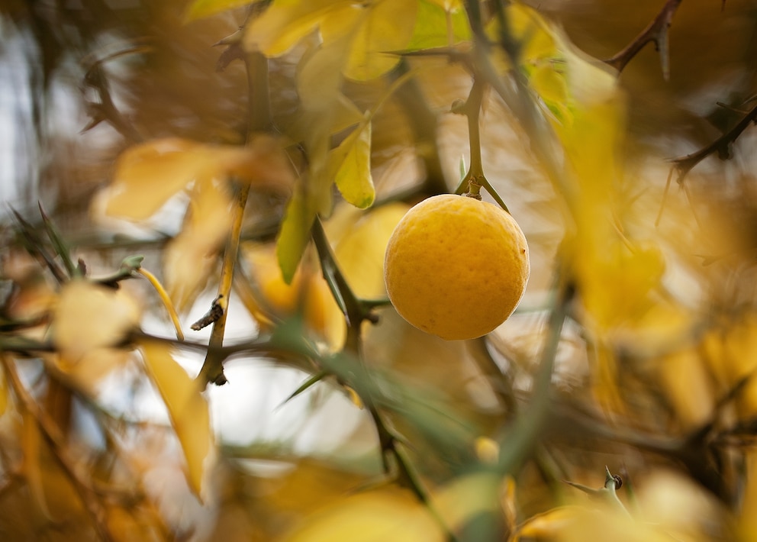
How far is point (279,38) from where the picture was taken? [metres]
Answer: Approx. 0.237 metres.
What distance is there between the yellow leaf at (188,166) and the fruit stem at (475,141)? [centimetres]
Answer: Approx. 7.7 centimetres.
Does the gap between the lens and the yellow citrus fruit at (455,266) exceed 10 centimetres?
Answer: Yes.
